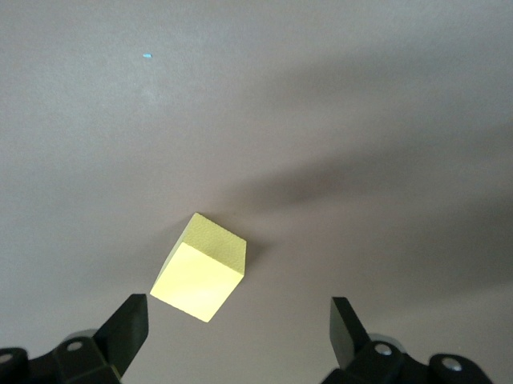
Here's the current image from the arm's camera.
Operator: Could you work out how far sideways the hand has to go to line up with the yellow block at pixel (202,271)? Round it.
Robot: Left: 4 cm
Operator: Please report the distance between the lens and the yellow block at pixel (202,271). Round it.
Robot: Approximately 26 cm
